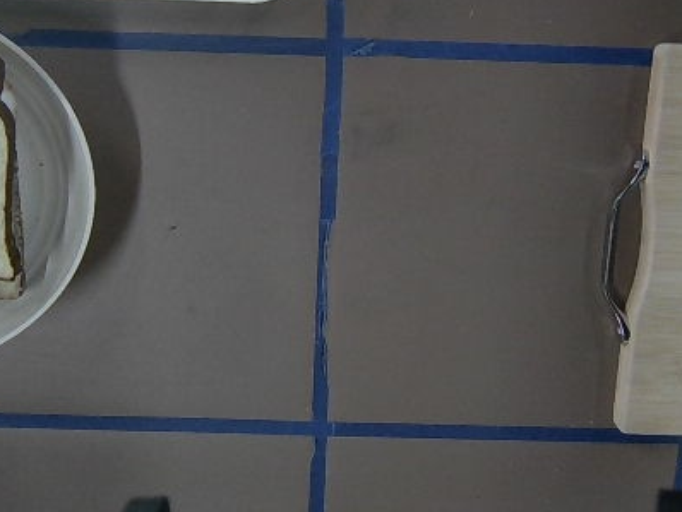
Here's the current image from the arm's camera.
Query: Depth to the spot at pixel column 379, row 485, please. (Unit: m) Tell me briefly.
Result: Estimated at 0.526 meters.
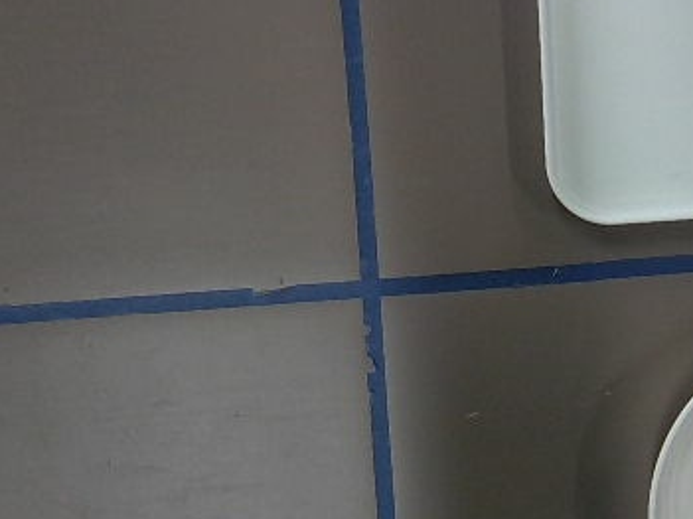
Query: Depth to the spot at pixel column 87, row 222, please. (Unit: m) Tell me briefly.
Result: Estimated at 0.508 meters.
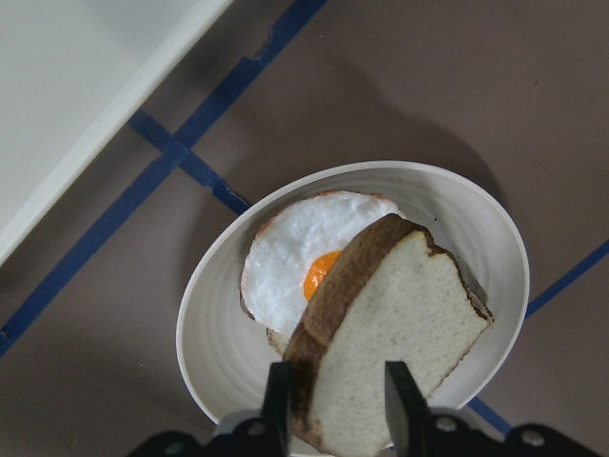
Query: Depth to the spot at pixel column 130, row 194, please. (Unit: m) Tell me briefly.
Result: Estimated at 0.213 meters.
